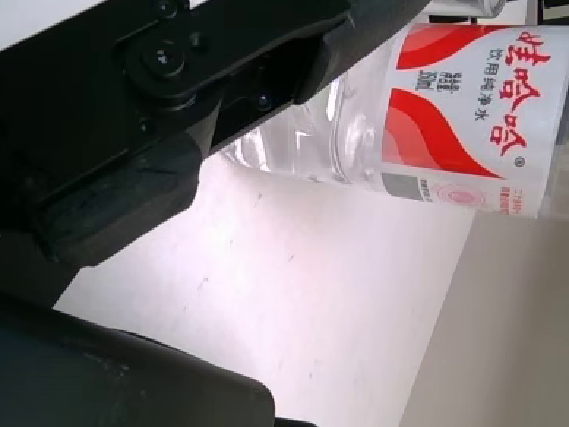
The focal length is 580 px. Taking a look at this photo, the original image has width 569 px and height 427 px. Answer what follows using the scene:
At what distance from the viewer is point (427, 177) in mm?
171

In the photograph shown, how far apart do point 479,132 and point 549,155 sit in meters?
0.018

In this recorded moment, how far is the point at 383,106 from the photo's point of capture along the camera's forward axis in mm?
171

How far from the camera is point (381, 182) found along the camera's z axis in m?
0.182

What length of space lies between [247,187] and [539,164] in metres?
0.125

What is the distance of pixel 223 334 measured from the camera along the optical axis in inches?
10.01

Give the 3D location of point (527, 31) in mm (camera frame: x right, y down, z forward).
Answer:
(65, -49, 163)

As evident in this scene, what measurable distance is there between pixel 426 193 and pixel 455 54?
0.040 meters

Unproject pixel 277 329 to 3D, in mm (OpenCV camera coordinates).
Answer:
(-4, 63, 311)

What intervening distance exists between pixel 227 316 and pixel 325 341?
154 mm

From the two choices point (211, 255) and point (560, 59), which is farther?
point (211, 255)

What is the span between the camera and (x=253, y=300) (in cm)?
27.7

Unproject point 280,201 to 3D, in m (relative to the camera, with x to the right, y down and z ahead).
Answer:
(-0.003, -0.006, 0.282)

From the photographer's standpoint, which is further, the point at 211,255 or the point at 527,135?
the point at 211,255

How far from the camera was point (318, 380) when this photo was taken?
0.401 meters

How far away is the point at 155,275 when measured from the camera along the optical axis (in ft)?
0.646

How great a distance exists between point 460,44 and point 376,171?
4.2 cm

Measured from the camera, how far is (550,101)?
154mm

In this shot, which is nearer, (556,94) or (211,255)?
(556,94)

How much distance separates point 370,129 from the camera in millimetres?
174

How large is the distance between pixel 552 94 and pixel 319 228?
194 millimetres
